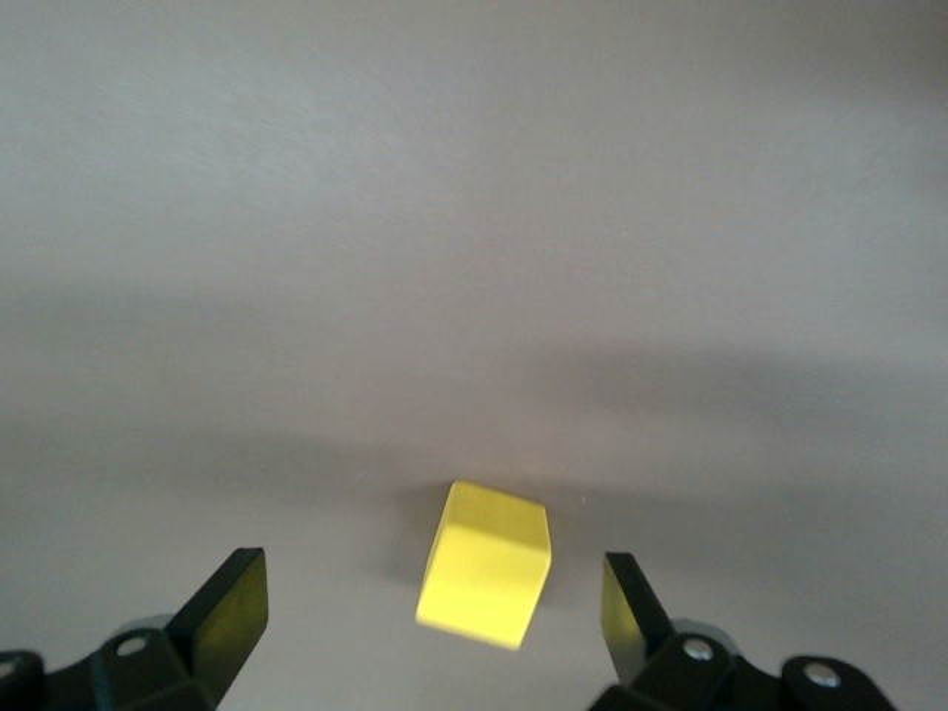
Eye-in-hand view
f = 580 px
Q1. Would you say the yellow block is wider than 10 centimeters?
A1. no

